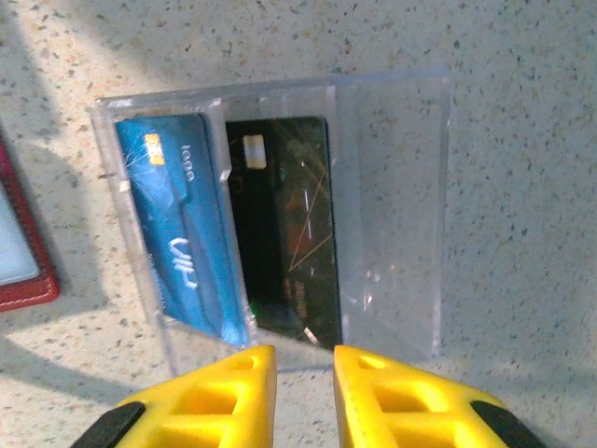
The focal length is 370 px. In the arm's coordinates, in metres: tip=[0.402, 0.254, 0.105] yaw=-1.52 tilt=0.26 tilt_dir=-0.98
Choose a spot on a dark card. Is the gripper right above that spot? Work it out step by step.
Dark card: at (284, 224)
Going straight down, the gripper lands at: (275, 280)
Error right in the image ≈ 0.004 m
Error up in the image ≈ 0.022 m
Image right, in the arm's axes = (cos(yaw), sin(yaw)) = (cos(-1.52), sin(-1.52)) = (0.051, -0.999)
Image up, in the arm's axes = (-sin(yaw), cos(yaw)) = (0.999, 0.051)
Move = error right * image right + error up * image up = 0.004 * (0.051, -0.999) + 0.022 * (0.999, 0.051) = (0.022, -0.003) m
Target = tip + move = (0.402, 0.254) + (0.022, -0.003) = (0.424, 0.251) m
Length of the move = sqrt(0.022^2 + (-0.003)^2) = 0.022 m
Lined up (within 0.02 m)? 0.022 >= 0.02, so no
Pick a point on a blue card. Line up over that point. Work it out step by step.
Blue card: at (182, 224)
Going straight down, the gripper lands at: (275, 280)
Error right in the image ≈ -0.032 m
Error up in the image ≈ 0.022 m
Image right, in the arm's axes = (cos(yaw), sin(yaw)) = (cos(-1.52), sin(-1.52)) = (0.051, -0.999)
Image up, in the arm's axes = (-sin(yaw), cos(yaw)) = (0.999, 0.051)
Move = error right * image right + error up * image up = -0.032 * (0.051, -0.999) + 0.022 * (0.999, 0.051) = (0.020, 0.033) m
Target = tip + move = (0.402, 0.254) + (0.020, 0.033) = (0.422, 0.287) m
Length of the move = sqrt(0.020^2 + 0.033^2) = 0.039 m
Lined up before moving (within 0.02 m)? 0.039 >= 0.02, so no
